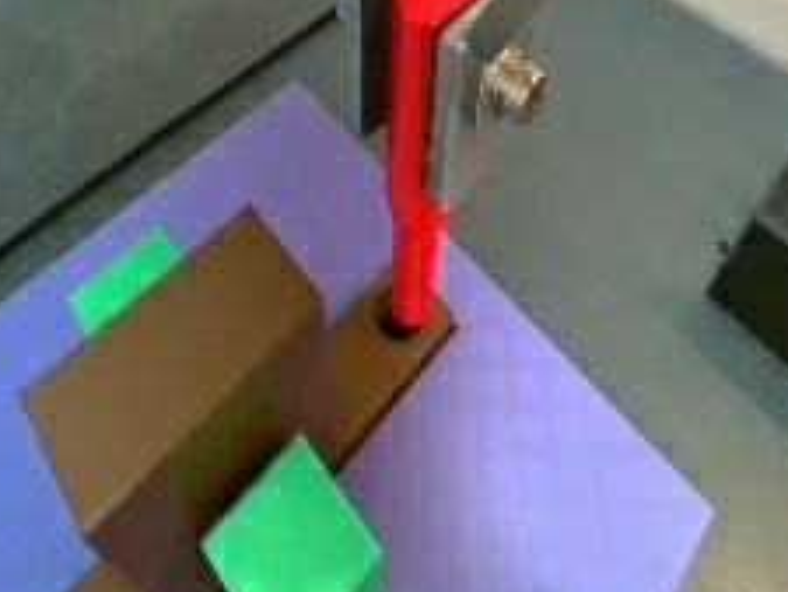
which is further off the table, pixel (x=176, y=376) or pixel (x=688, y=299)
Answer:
pixel (x=176, y=376)
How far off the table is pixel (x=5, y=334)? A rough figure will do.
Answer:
5 cm
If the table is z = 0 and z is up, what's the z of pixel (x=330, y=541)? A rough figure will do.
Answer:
11 cm
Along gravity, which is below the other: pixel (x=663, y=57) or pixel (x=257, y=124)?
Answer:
pixel (x=663, y=57)
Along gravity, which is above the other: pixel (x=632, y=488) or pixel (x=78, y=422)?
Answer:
pixel (x=78, y=422)
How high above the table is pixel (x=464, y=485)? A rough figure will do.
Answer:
5 cm
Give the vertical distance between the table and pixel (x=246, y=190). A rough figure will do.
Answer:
5 cm
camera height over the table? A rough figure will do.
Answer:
24 cm
